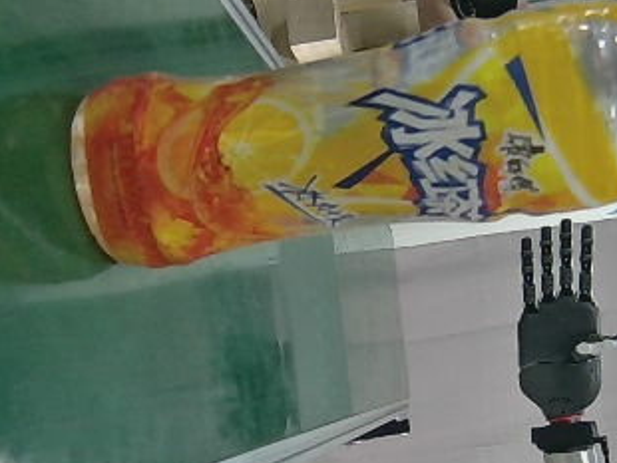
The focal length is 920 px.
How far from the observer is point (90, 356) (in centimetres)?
29.5

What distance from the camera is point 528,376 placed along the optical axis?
1253mm

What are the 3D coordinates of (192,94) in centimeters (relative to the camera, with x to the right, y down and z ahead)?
(-3.9, -4.6, 31.6)

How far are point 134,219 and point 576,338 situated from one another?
103.0 centimetres

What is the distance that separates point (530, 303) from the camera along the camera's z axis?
1.301 m

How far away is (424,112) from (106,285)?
12.2 centimetres

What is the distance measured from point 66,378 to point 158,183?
0.071 metres

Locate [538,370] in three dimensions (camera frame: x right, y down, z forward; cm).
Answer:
(31.9, 19.3, 124.8)

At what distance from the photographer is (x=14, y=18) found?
0.927 feet

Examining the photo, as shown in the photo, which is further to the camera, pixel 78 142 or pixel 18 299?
pixel 78 142

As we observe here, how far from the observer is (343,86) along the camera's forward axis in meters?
0.292

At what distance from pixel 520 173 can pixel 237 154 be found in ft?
0.295

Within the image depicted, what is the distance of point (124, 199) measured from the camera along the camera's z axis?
1.003 feet

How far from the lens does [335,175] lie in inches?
11.54

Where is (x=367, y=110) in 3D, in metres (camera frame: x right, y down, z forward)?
(0.018, -0.037, 0.286)

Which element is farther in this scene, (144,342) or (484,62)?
(144,342)

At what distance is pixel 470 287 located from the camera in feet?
5.514

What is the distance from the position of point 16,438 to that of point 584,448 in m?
1.086

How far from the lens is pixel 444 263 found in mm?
1698

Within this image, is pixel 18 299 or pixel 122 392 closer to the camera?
pixel 18 299

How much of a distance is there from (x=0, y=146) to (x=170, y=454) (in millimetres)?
146
